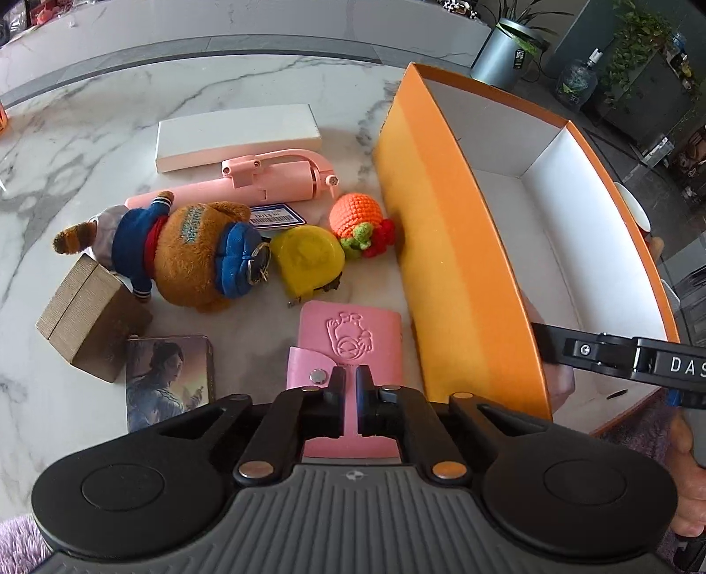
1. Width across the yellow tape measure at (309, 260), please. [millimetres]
Roughly 50 mm.
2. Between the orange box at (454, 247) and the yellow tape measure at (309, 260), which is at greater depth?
The yellow tape measure is further.
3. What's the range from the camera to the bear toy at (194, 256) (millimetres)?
The depth is 178 mm.
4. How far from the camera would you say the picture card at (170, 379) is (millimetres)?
Estimated at 172 mm.
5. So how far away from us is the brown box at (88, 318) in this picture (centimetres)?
Roughly 14.0 cm.
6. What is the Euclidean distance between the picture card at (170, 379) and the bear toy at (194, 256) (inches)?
Estimated: 3.0 in.
